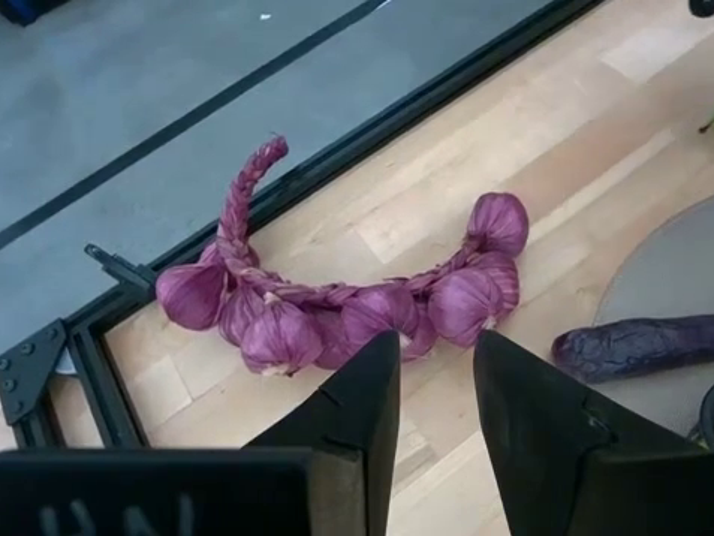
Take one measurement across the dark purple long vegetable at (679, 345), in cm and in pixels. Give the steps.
Real size ≈ 3.1 cm
Edges: (675, 318), (683, 366)
Apparent size = √((683 − 675)² + (366 − 318)²) = 49 px
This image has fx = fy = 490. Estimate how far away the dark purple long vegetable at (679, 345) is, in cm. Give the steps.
Distance from the camera = focal length × real size ÷ apparent size = 490 × 3.1 ÷ 49 = 31.0 cm
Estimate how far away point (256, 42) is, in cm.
198.7
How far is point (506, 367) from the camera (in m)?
0.08
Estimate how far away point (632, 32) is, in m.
0.47
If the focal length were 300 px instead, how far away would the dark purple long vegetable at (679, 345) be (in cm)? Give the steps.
Distance from the camera = focal length × real size ÷ apparent size = 300 × 3.1 ÷ 49 = 19.0 cm
